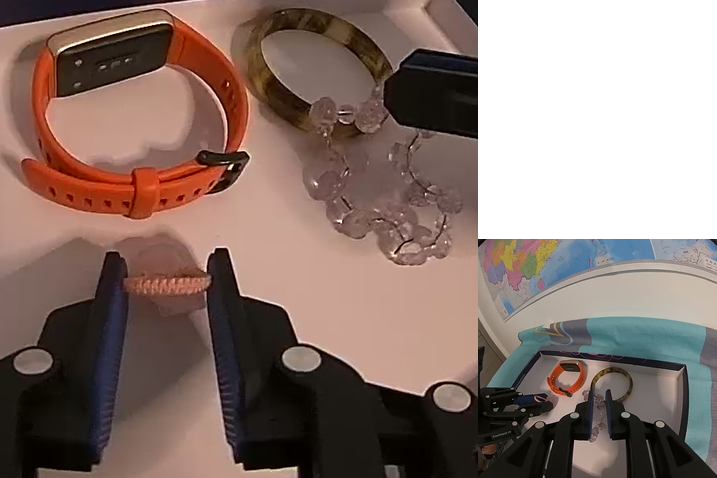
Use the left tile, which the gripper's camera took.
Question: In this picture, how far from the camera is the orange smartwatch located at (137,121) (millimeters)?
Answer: 153 millimeters

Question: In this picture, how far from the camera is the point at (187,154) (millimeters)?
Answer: 153 millimeters

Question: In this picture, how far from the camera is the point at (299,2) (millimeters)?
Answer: 186 millimeters

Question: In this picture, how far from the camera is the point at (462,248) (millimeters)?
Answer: 171 millimeters

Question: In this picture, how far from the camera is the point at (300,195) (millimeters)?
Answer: 159 millimeters

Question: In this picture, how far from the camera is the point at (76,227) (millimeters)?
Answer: 133 millimeters

